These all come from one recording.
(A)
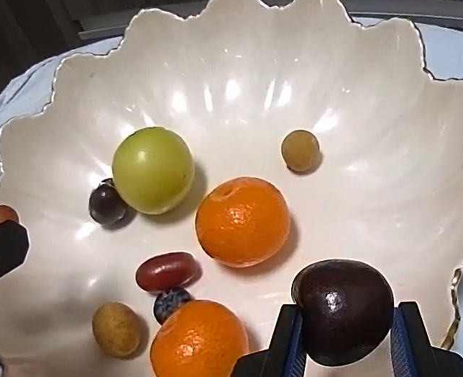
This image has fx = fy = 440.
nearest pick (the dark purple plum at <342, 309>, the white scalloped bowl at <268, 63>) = The dark purple plum.
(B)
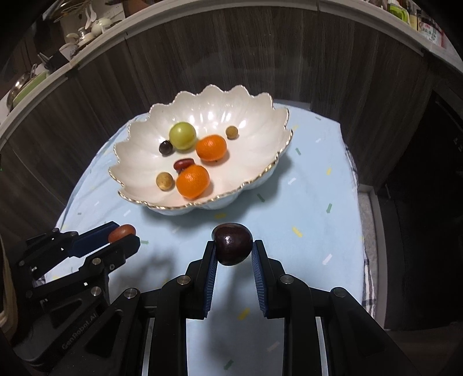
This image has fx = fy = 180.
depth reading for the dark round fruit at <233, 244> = 11.3cm.
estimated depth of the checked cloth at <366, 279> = 15.8cm.
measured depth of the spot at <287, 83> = 43.2cm.
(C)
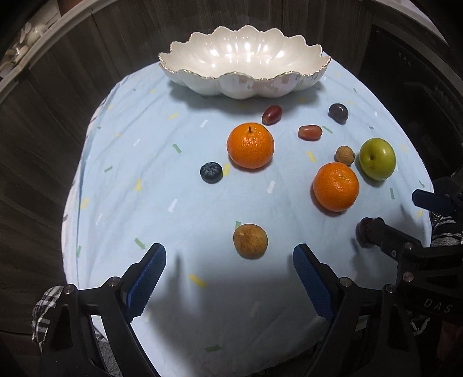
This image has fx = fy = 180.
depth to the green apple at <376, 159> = 13.6cm.
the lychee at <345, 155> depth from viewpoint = 16.1cm.
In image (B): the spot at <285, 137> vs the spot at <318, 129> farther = The spot at <318, 129>.
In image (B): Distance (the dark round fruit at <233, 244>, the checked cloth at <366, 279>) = 18.2cm.
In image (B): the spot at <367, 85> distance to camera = 33.4cm.
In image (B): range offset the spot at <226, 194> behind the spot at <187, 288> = 9.4cm.
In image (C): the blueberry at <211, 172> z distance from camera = 17.0cm.
